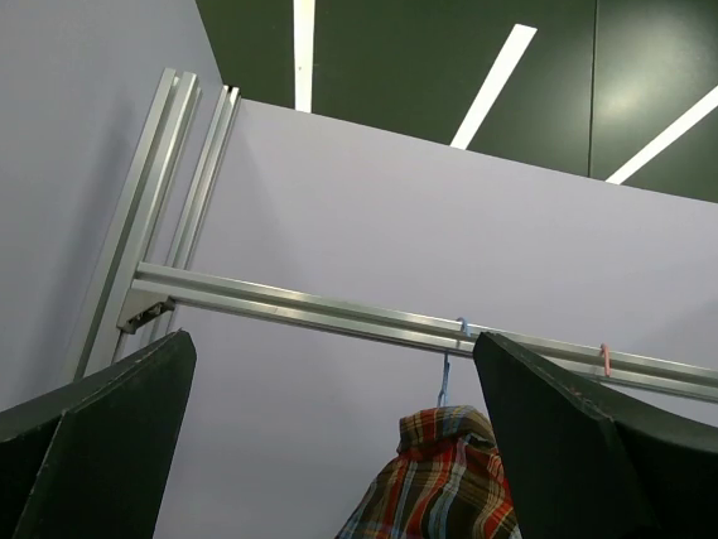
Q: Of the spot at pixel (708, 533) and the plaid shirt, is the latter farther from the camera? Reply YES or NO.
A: YES
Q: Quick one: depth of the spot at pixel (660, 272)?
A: 88.4 cm
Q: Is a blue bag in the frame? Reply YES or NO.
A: NO
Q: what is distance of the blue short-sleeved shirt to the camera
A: There isn't a blue short-sleeved shirt in this view.
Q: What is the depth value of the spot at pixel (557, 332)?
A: 83.4 cm
